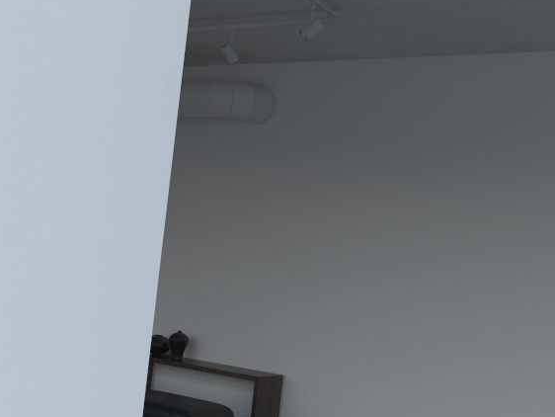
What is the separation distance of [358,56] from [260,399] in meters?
2.83

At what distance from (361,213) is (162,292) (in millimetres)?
2057

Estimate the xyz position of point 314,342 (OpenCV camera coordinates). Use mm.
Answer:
(296, 1074, 7029)

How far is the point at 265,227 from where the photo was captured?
740cm

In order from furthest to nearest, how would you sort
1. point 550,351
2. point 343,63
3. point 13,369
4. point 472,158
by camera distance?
point 343,63 → point 472,158 → point 550,351 → point 13,369

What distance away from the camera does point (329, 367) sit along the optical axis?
6937mm

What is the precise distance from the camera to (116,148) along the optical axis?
923 mm

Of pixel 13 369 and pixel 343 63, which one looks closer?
pixel 13 369

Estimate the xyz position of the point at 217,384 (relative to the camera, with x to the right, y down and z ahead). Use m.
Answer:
(-0.51, 1.50, 7.44)

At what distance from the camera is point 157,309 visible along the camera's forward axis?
7862 millimetres

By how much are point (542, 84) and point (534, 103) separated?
0.47 feet

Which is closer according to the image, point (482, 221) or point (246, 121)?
point (482, 221)

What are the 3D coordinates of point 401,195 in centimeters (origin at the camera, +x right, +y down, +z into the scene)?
(96, -10, 681)

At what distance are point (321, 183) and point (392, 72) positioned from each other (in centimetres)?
105

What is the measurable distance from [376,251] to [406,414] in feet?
4.11

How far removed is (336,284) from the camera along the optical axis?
699 cm

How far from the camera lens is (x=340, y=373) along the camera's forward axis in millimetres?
6883

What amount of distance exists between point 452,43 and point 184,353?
11.4ft

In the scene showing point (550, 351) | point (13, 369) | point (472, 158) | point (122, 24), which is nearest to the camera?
point (13, 369)

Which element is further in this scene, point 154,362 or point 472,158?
point 154,362

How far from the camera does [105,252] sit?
92 cm

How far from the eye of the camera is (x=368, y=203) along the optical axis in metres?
6.94

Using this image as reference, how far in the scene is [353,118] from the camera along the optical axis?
23.3 ft
